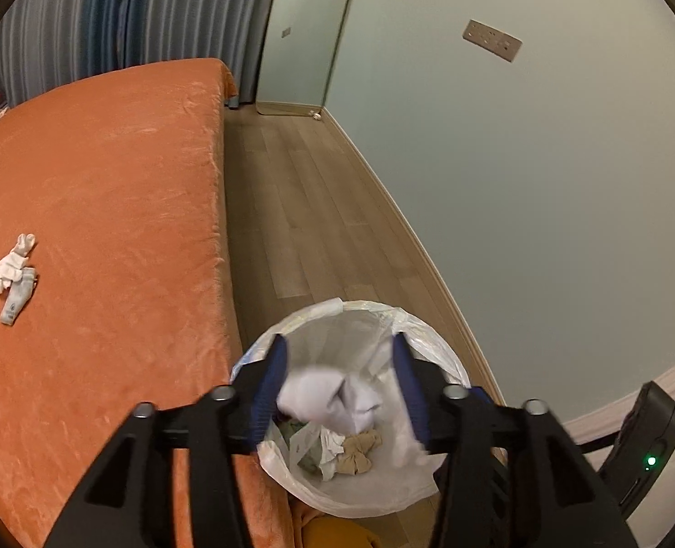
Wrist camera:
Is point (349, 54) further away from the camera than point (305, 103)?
Nope
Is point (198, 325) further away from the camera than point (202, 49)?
Nope
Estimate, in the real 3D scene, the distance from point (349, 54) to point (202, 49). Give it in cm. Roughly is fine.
Roughly 95 cm in a straight line.
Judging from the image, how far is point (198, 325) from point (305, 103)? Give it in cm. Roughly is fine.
Somewhere around 199 cm.
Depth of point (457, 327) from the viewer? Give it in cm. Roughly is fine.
99 cm from the camera.
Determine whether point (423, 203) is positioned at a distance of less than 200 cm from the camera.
Yep
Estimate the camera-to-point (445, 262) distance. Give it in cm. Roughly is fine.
Looks like 104 cm.
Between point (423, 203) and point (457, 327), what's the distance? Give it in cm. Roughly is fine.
I get 52 cm.
